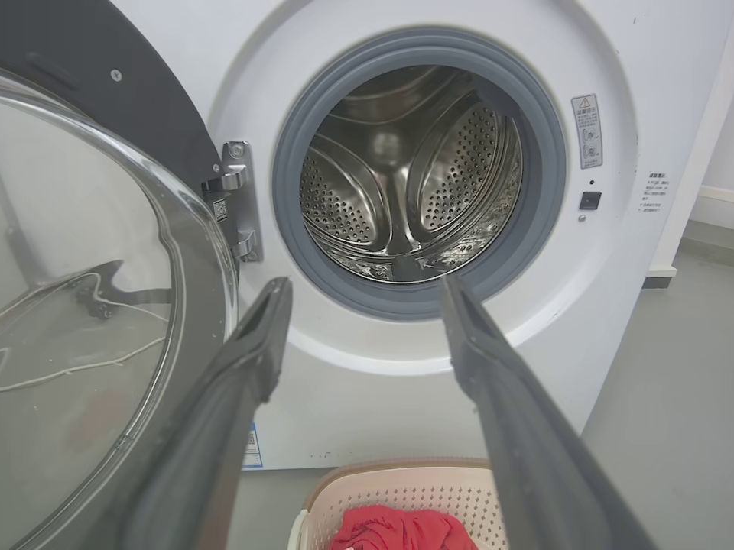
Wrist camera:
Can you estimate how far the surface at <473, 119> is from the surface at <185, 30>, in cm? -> 53.2 cm.
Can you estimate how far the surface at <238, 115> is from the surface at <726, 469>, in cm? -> 96.9 cm.
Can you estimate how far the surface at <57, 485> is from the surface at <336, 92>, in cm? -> 40.2 cm.
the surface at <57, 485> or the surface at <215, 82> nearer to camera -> The surface at <57, 485>.
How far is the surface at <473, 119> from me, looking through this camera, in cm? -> 70.5 cm.
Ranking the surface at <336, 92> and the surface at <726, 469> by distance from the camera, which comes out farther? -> The surface at <726, 469>.
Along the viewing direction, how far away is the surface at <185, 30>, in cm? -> 32.9 cm.
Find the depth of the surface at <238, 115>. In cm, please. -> 38.3 cm.
